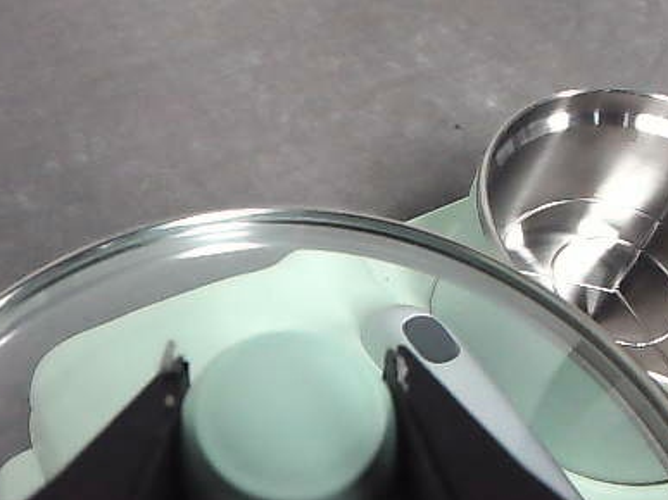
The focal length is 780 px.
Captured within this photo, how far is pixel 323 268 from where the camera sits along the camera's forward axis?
197 millimetres

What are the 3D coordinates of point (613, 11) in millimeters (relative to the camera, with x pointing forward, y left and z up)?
(653, -231, 199)

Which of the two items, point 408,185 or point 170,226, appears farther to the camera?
point 408,185

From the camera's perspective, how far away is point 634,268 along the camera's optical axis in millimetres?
397

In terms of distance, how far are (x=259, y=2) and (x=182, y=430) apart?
0.549m

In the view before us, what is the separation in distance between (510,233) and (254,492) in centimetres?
30.0

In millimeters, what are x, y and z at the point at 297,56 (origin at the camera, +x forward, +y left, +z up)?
(575, 27, 145)

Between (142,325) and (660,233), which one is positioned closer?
(142,325)

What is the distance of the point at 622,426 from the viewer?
170mm

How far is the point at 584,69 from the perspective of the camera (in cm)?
60.5

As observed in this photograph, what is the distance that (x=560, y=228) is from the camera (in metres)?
0.397

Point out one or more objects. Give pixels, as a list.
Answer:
- glass lid (0, 347)

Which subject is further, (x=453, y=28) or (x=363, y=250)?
(x=453, y=28)

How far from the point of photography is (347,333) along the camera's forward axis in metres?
0.195

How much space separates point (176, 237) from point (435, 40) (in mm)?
466

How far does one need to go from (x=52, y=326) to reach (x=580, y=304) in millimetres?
286

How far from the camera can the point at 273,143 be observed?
1.706ft

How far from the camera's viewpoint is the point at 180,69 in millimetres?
551
